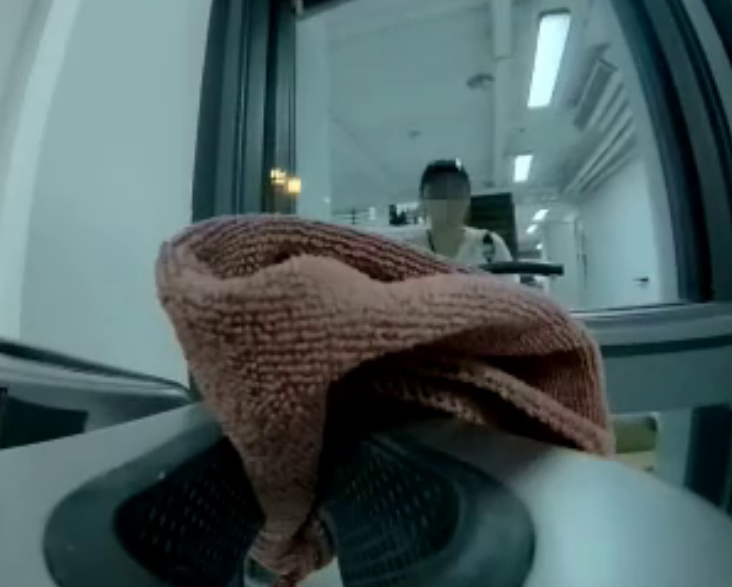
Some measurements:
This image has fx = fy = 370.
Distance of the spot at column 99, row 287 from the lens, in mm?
348
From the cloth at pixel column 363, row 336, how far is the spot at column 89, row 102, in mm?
435
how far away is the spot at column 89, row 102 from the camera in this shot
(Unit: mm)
306
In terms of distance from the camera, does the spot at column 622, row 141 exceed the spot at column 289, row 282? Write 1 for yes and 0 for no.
1
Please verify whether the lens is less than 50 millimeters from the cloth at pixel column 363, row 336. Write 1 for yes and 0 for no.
0
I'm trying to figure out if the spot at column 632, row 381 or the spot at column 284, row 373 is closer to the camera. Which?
spot at column 284, row 373
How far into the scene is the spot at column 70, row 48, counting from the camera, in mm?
266
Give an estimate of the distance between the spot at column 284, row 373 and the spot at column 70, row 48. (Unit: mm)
448
